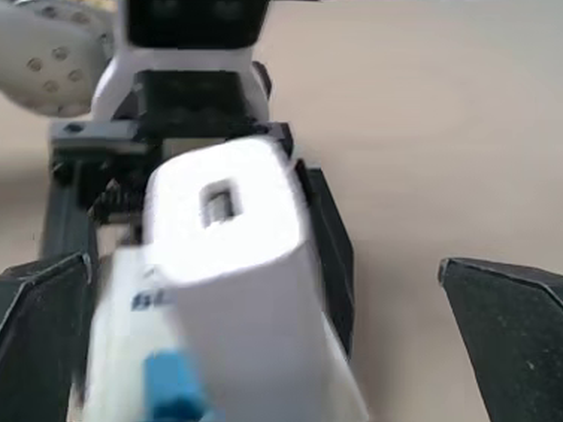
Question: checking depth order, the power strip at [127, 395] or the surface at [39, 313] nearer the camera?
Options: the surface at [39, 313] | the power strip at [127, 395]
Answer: the surface at [39, 313]

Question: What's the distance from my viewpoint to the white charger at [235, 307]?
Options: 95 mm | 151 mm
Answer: 95 mm

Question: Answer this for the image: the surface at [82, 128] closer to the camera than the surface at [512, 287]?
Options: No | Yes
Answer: No

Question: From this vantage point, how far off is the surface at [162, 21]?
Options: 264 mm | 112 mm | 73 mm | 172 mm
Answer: 172 mm

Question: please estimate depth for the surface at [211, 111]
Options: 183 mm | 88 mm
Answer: 183 mm

